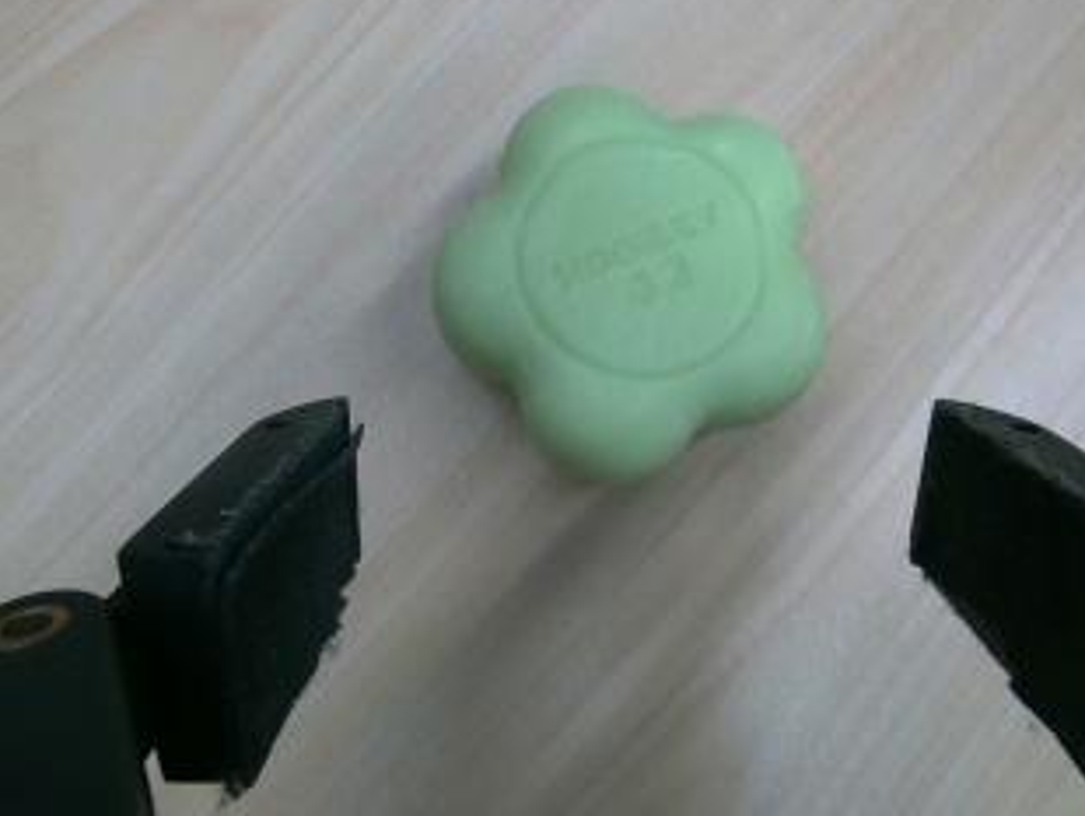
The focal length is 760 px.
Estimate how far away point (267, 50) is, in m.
0.159
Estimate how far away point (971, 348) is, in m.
0.153
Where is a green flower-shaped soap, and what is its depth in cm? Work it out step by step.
Position in the image: (628, 302)
Opposite edges: (513, 133), (773, 412)
Size in the image = √((773 − 513)² + (412 − 133)²) = 381 px
Actual size ≈ 6.2 cm
Distance = focal length × actual size / size in the image = 760 × 6.2 / 381 = 12.4 cm
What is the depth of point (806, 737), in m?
0.143
